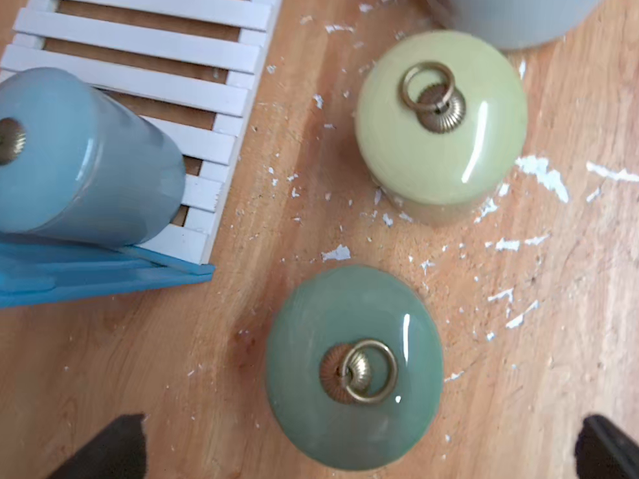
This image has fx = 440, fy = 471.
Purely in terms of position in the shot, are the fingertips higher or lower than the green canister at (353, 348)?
Lower
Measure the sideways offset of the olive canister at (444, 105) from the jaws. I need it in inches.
Right: 1.6 inches
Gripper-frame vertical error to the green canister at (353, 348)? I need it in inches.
Down: 1.9 inches
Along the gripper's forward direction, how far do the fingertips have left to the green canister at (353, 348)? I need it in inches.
2.8 inches
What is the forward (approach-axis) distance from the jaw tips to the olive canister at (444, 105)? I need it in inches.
4.8 inches
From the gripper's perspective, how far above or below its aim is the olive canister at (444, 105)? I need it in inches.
Up: 1.3 inches
